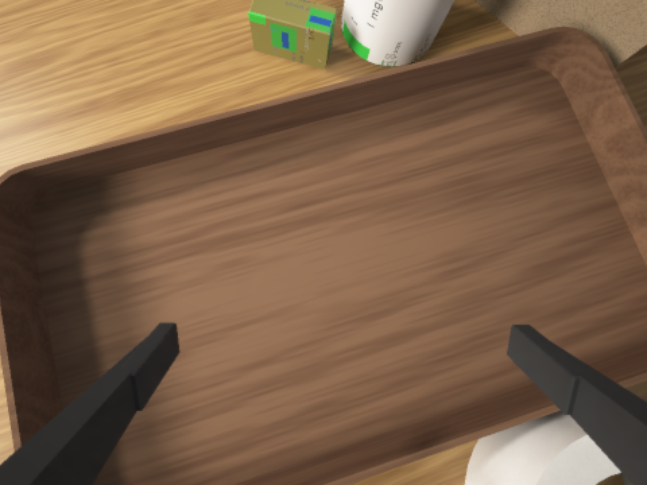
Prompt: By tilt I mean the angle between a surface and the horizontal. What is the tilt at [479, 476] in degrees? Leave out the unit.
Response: 90

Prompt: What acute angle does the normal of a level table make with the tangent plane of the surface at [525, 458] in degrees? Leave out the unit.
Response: 0

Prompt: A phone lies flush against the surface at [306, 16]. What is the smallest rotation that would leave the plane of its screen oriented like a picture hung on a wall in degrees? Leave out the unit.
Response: 90

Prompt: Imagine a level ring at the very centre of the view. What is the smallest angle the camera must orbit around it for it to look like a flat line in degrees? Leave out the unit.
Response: 79

